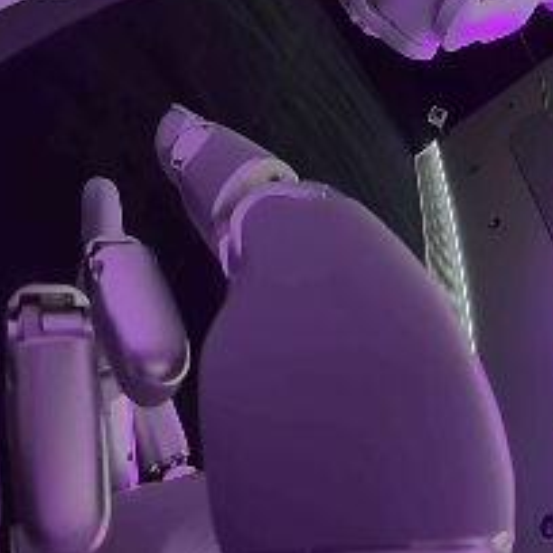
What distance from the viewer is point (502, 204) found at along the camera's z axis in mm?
1916

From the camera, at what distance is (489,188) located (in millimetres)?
2065

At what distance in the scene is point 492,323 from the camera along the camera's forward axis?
160.3 cm

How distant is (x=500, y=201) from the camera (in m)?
1.95

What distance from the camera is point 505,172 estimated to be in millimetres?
2034

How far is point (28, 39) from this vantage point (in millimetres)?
256
